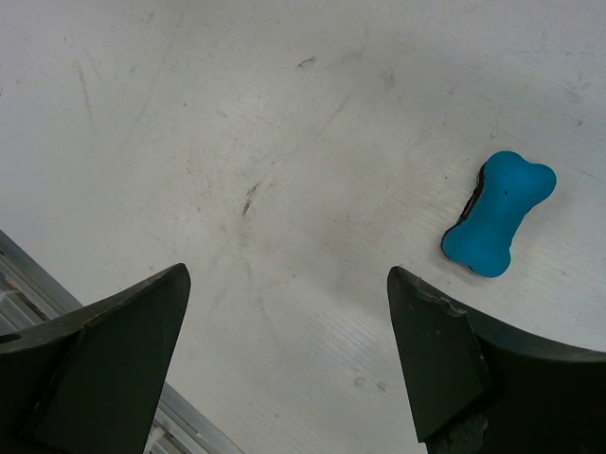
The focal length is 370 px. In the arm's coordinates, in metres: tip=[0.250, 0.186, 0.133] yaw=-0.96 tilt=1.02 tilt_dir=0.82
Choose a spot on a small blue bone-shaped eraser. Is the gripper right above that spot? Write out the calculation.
Small blue bone-shaped eraser: pixel (512, 184)
Spot straight below the gripper: (345, 272)
Error right in the picture: about 0.102 m
Error up in the picture: about 0.052 m
Picture right, in the arm's axes = (cos(yaw), sin(yaw)) = (cos(-0.96), sin(-0.96)) = (0.574, -0.819)
Picture up, in the arm's axes = (-sin(yaw), cos(yaw)) = (0.819, 0.574)
Move = error right * picture right + error up * picture up = 0.102 * (0.574, -0.819) + 0.052 * (0.819, 0.574) = (0.101, -0.054) m
Goal = tip + move = (0.250, 0.186) + (0.101, -0.054) = (0.351, 0.132) m
Distance to move = sqrt(0.101^2 + (-0.054)^2) = 0.115 m
Lined up (within 0.02 m)? 0.115 >= 0.02, so no
